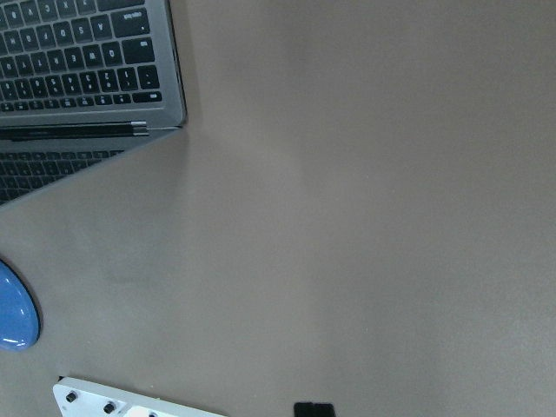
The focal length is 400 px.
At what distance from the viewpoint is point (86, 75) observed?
312mm

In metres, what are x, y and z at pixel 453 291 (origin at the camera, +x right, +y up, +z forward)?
(0.119, -0.057, 0.273)

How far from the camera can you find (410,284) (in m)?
0.283

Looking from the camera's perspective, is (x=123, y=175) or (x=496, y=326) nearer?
(x=496, y=326)

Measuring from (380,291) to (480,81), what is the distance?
15.4cm

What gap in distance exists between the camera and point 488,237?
252 millimetres

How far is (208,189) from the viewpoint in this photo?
1.046 ft

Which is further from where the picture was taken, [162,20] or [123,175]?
[123,175]

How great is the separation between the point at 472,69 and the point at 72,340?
48.4cm

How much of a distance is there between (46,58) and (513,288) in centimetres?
38.4

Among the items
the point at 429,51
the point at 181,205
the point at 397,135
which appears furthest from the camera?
the point at 181,205

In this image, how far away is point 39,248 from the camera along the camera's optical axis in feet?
1.401

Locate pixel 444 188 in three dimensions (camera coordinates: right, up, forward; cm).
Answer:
(10.3, 1.2, 25.1)

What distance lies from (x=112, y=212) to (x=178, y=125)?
12.2cm

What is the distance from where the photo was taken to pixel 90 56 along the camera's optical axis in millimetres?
304

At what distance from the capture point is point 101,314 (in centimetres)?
42.8

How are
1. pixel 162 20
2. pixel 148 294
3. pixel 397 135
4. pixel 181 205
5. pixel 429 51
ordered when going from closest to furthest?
pixel 429 51
pixel 397 135
pixel 162 20
pixel 181 205
pixel 148 294

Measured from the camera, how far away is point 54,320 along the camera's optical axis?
1.528 ft

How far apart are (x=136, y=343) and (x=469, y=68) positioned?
1.287 ft

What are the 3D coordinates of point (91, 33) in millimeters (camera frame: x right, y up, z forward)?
(-139, 129, 297)

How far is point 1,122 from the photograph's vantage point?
1.205ft

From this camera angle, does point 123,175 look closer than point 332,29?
No

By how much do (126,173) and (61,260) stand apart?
0.492 feet
